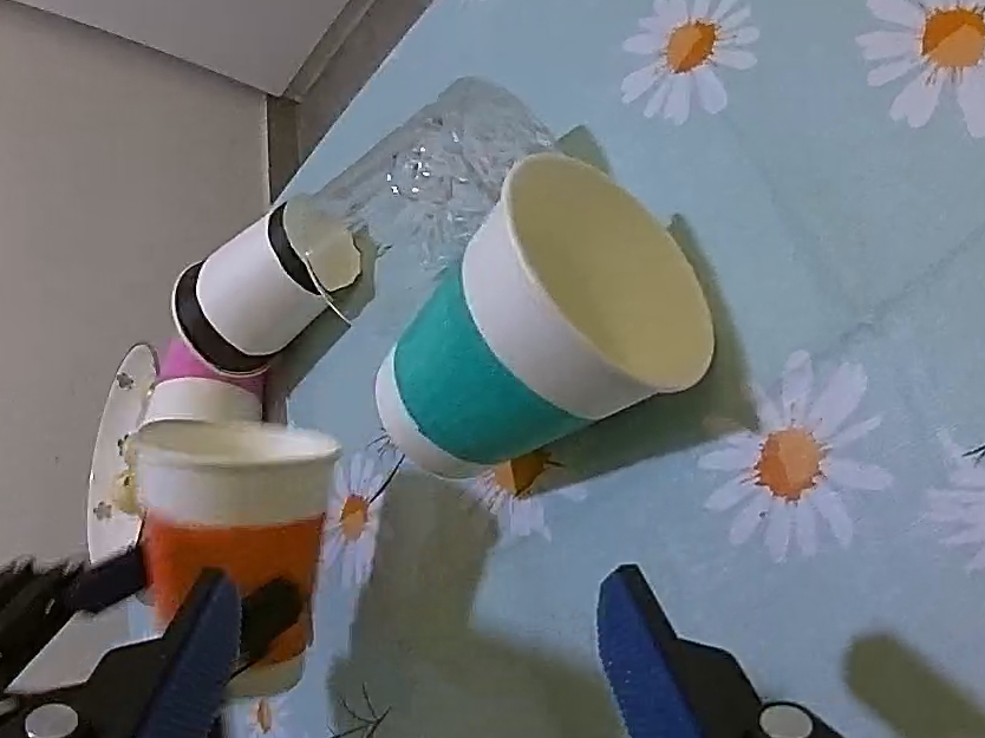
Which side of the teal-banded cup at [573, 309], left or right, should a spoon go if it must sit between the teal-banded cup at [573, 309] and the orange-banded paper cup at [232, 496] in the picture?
Left.

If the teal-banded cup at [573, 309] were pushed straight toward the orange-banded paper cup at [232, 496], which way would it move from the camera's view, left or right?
Left.

